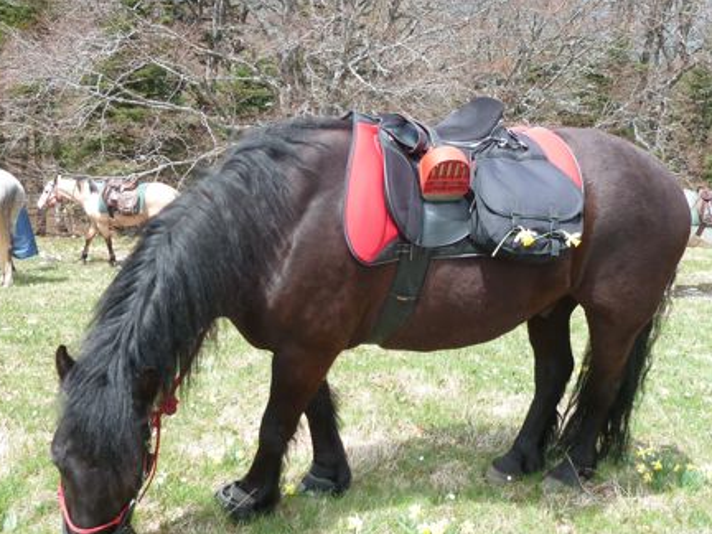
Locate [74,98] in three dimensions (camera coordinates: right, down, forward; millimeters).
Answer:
(-6383, -3841, 14296)

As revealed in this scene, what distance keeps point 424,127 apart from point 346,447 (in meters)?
2.02

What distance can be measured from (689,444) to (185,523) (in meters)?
3.10

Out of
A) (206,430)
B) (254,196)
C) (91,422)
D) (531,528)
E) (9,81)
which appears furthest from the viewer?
(9,81)

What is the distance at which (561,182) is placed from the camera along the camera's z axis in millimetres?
3106

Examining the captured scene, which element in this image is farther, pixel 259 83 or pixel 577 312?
pixel 259 83

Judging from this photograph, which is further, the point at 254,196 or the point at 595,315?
the point at 595,315

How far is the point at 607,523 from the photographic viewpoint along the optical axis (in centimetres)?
322

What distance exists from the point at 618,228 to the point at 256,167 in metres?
1.77

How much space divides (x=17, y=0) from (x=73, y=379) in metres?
20.5

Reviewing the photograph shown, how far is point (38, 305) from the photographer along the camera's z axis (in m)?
8.23

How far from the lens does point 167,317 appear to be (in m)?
2.32

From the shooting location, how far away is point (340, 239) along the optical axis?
2730 mm

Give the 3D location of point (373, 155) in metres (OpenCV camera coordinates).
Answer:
(0.07, -0.49, 2.87)

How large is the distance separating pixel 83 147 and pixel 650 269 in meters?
17.4

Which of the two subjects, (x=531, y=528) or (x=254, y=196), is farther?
(x=531, y=528)

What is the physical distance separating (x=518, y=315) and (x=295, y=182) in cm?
129

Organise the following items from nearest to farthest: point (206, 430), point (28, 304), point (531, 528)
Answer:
point (531, 528) → point (206, 430) → point (28, 304)

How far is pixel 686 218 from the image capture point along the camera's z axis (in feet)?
11.5

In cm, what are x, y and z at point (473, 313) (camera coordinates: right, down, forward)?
(53, 22, 309)

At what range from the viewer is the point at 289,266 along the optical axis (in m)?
2.68

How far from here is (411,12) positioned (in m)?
15.1

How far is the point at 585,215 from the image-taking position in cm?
320
